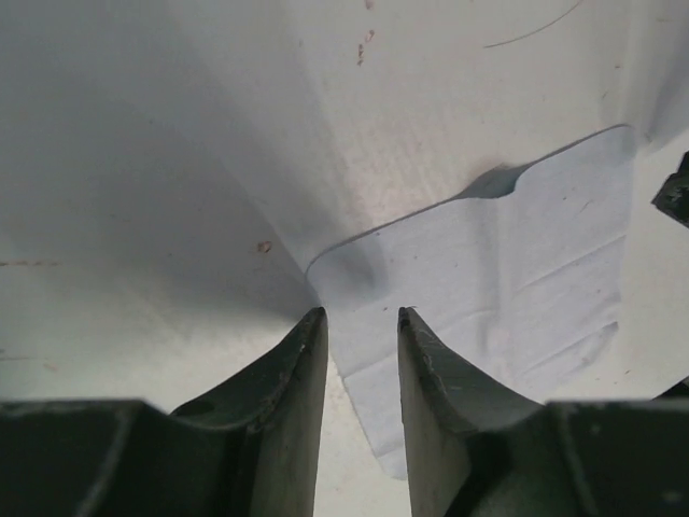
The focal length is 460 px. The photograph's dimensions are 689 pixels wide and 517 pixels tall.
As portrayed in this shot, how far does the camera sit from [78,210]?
0.357ft

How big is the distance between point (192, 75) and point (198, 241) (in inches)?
1.64

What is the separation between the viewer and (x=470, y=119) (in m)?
0.133

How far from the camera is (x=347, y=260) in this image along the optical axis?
14.4cm

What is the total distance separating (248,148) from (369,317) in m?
0.073

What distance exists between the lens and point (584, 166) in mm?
160

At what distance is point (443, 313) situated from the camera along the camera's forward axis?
17.3 cm

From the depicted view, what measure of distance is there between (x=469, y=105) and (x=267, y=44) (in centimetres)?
6.0

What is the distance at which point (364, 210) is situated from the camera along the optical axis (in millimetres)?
137

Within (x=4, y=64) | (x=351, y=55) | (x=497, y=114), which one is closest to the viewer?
(x=4, y=64)

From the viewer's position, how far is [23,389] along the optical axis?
0.419 ft

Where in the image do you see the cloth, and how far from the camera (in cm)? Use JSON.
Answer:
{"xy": [509, 268], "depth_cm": 17.4}

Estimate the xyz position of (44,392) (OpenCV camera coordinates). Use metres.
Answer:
(-0.083, 0.037, 0.131)

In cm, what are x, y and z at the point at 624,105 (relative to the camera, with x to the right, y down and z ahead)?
(9.6, -5.2, 15.2)

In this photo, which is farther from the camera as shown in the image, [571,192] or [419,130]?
[571,192]

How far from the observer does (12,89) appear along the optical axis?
0.093m

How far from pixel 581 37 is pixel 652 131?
0.187 ft

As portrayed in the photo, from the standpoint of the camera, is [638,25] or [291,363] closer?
[291,363]
